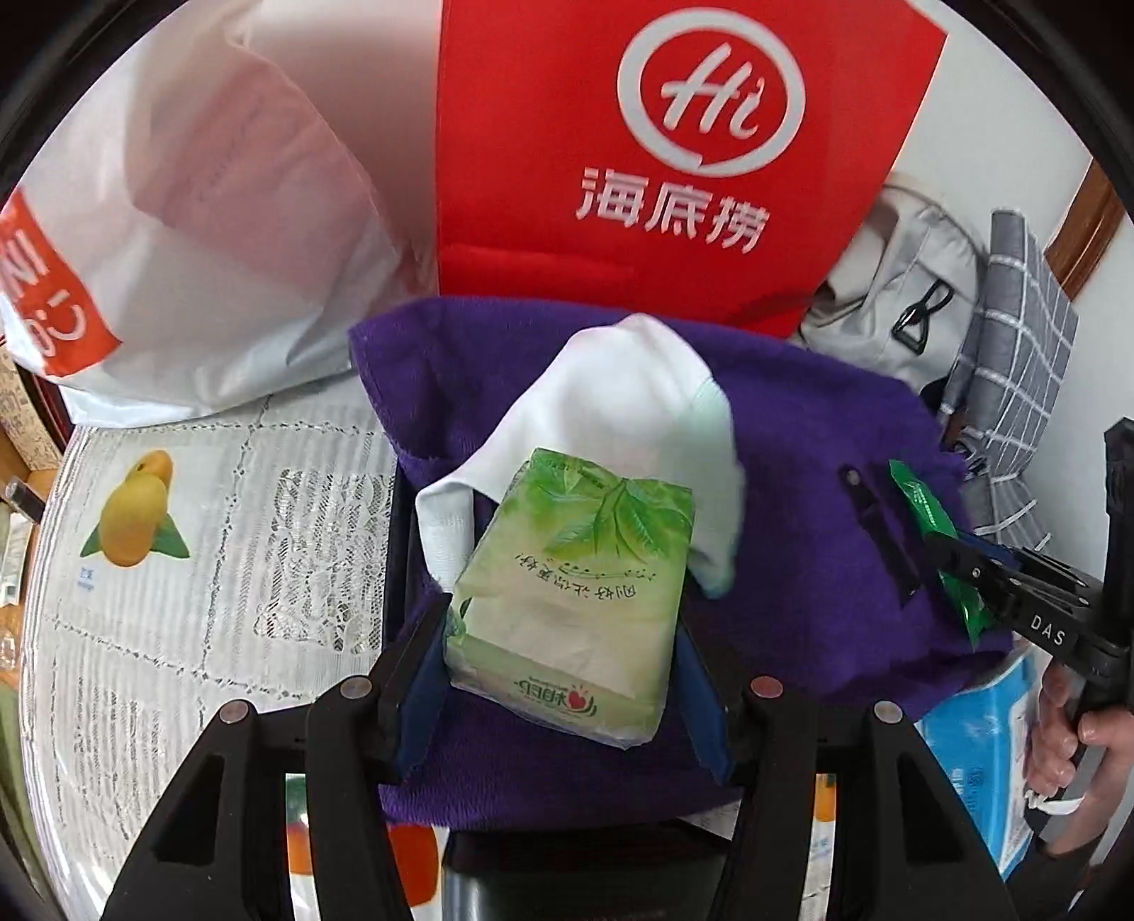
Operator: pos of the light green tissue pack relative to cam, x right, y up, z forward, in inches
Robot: [0.1, -0.9, 4.1]
